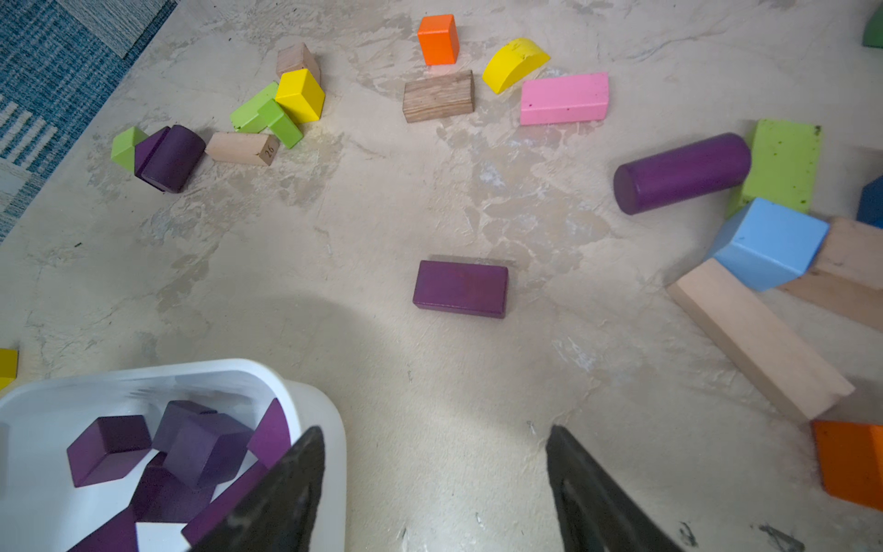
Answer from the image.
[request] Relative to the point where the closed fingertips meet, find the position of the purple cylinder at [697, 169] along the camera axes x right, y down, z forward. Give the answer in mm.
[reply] (147, -106, 80)
